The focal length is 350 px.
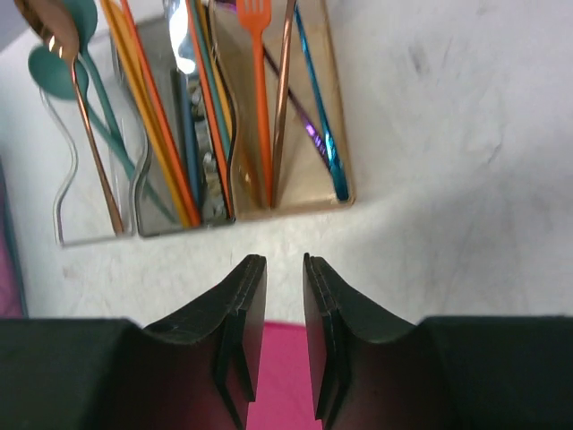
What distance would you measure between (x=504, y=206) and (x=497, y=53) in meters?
0.110

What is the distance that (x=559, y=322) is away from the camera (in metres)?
0.034

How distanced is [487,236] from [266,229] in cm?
16.9

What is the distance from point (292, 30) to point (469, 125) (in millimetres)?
146

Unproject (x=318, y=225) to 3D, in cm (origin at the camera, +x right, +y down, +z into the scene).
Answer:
(2.7, 0.9, 28.8)

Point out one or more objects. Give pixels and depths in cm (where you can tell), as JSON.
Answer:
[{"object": "clear cutlery holder", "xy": [308, 195]}, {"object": "utensils", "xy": [261, 99], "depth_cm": 25.8}]

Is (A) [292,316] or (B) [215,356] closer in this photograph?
(B) [215,356]

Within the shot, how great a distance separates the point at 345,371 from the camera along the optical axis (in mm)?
66

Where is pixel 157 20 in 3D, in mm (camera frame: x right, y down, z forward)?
(-96, -145, 262)

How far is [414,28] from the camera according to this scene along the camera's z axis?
0.875 feet

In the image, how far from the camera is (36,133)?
14.69 inches

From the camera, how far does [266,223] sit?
0.301m

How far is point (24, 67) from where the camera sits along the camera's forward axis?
37.7 centimetres

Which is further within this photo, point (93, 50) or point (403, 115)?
point (93, 50)

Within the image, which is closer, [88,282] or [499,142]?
[499,142]

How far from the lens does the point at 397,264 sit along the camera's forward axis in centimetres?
27.1

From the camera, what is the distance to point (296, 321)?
29.3cm
